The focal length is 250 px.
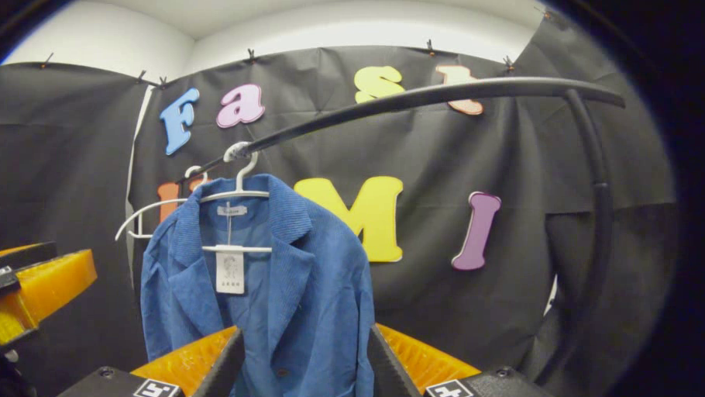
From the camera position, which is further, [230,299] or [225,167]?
[225,167]

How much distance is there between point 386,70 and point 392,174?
1.684 feet

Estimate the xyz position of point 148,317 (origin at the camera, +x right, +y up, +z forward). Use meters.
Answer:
(-0.376, -0.242, 0.294)

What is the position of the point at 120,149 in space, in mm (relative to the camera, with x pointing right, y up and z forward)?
(-1032, 324, 753)

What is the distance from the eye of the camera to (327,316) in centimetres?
32.4

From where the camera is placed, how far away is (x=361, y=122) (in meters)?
0.861

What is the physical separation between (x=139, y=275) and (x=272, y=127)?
985mm

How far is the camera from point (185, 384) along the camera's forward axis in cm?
5.5

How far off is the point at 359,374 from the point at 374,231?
503 millimetres

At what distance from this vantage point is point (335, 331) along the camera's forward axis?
32.3 centimetres

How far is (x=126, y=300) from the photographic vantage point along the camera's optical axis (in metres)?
0.665

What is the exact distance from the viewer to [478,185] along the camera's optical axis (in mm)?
775

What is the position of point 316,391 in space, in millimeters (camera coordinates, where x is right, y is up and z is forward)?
(-42, -355, 287)

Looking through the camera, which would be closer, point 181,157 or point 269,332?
point 269,332

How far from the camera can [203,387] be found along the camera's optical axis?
0.189 feet

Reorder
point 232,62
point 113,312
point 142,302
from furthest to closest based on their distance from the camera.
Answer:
point 232,62 > point 113,312 > point 142,302

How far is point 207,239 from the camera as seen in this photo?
0.364 m

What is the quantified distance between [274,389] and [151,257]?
392mm

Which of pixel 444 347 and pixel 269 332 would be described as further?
pixel 444 347

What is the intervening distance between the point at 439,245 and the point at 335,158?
1.536 feet

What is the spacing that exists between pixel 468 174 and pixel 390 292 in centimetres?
51.5

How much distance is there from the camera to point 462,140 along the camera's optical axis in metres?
0.813

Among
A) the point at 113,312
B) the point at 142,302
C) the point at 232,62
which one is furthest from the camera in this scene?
the point at 232,62
